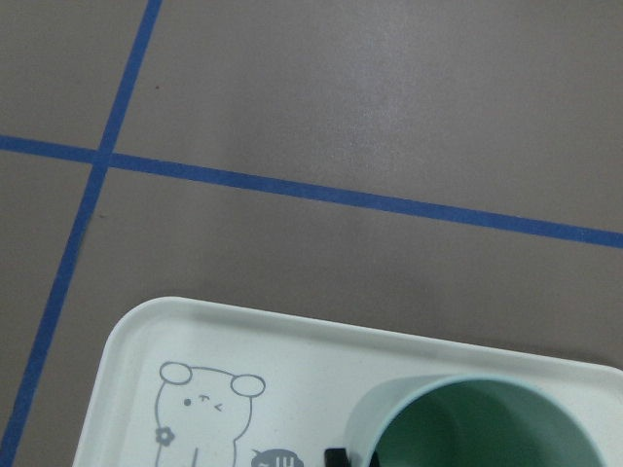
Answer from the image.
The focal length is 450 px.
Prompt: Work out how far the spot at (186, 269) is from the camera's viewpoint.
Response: About 27.4 cm.

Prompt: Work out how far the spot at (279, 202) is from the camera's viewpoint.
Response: About 28.5 cm.

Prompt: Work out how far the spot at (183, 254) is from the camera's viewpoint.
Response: About 27.6 cm.

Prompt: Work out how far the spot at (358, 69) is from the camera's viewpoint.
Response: About 31.0 cm.

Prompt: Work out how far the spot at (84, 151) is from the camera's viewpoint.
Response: About 29.2 cm.

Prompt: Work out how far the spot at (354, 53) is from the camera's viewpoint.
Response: About 31.4 cm.

